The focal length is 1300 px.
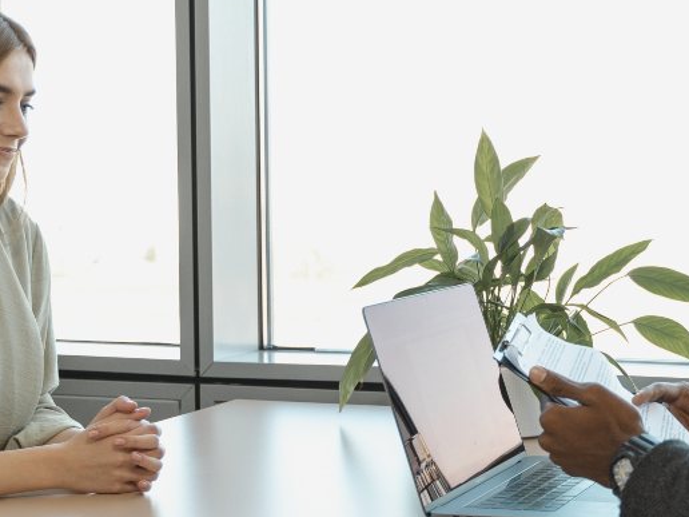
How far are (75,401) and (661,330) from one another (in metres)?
1.36

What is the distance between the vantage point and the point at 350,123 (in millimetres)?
2820

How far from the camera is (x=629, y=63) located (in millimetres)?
2526

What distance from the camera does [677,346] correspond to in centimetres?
208

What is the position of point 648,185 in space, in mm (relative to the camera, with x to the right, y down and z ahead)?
(597, -144, 2523)

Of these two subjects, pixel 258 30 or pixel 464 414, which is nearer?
pixel 464 414

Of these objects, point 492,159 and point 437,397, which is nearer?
point 437,397

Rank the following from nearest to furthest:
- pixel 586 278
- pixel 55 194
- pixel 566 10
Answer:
pixel 586 278 < pixel 566 10 < pixel 55 194

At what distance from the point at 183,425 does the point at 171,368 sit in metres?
0.73

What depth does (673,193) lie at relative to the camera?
250 cm

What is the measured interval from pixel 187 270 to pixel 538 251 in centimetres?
96

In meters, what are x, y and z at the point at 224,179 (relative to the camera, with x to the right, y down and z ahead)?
(-0.25, -0.17, 2.80)

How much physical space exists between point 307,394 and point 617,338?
0.64m

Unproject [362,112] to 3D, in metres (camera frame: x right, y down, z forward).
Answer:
(0.04, -0.31, 2.80)

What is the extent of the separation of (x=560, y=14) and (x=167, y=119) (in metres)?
0.92

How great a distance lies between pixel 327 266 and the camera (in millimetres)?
2869

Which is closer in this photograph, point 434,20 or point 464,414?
point 464,414

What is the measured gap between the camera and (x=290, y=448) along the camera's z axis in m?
1.91

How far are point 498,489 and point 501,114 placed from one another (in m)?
1.20

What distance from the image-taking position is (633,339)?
2605 millimetres

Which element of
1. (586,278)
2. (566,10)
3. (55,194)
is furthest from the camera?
(55,194)

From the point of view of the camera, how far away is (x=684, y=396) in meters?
1.76

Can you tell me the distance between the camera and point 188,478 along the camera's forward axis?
1700 mm
